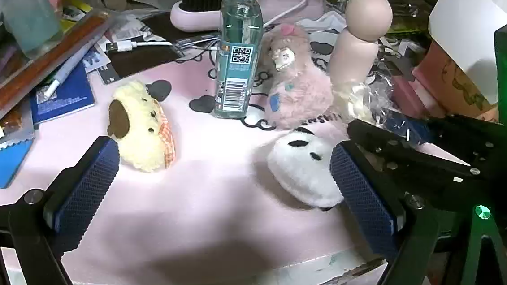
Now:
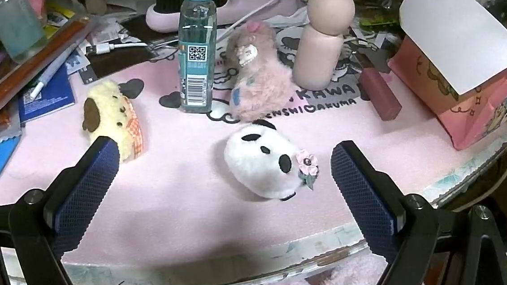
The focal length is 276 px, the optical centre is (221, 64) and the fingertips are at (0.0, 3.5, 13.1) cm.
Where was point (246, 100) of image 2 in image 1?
[286, 106]
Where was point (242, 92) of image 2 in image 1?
[281, 98]
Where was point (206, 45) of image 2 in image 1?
[251, 47]
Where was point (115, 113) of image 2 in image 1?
[146, 117]
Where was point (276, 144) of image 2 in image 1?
[325, 151]
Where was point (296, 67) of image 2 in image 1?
[331, 73]
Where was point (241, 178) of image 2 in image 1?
[289, 186]
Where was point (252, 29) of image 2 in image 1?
[286, 32]
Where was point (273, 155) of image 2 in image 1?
[324, 161]
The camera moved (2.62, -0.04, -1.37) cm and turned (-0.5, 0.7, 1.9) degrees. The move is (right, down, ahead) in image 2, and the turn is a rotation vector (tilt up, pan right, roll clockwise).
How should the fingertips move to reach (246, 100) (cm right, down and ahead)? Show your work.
In image 1: (286, 106)
Lens distortion: small
Without the rotation = (286, 106) rotated by (0.5, -0.7, -1.9) degrees = (284, 101)
Disparity in x = 284 − 246 = 38 px
Pixels from centre = 284 − 221 = 63 px
Depth = (focal length × move right − pixels from centre × move ahead) ÷ disparity = (276 × 2.62 − 63 × (-1.37)) ÷ 38 = (723.12 − (-86.31)) ÷ 38 = 809.43 ÷ 38 = 21.3 cm
Right of the camera = (x − centre x) × depth ÷ focal length = (246 − 221) × 21.3 ÷ 276 = 1.9 cm
Down from the camera = (y − centre y) × depth ÷ focal length = (100 − 64) × 21.3 ÷ 276 = 2.8 cm
From the fingertips = (right, down, depth) − fingertips = (1.9, 2.8, 21.3) − (0.0, 3.5, 13.1) = (1.9, -0.7, 8.2) cm
Between the fingers? no
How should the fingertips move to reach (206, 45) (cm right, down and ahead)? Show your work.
In image 1: (251, 47)
Lens distortion: small
Without the rotation = (251, 47) rotated by (0.5, -0.7, -1.9) degrees = (247, 44)
Disparity in x = 247 − 206 = 41 px
Pixels from centre = 247 − 221 = 26 px
Depth = (focal length × move right − pixels from centre × move ahead) ÷ disparity = (276 × 2.62 − 26 × (-1.37)) ÷ 41 = (723.12 − (-35.62)) ÷ 41 = 758.74 ÷ 41 = 18.5 cm
Right of the camera = (x − centre x) × depth ÷ focal length = (206 − 221) × 18.5 ÷ 276 = -1.0 cm
Down from the camera = (y − centre y) × depth ÷ focal length = (45 − 64) × 18.5 ÷ 276 = -1.3 cm
From the fingertips = (right, down, depth) − fingertips = (-1.0, -1.3, 18.5) − (0.0, 3.5, 13.1) = (-1.0, -4.8, 5.4) cm
Between the fingers? no
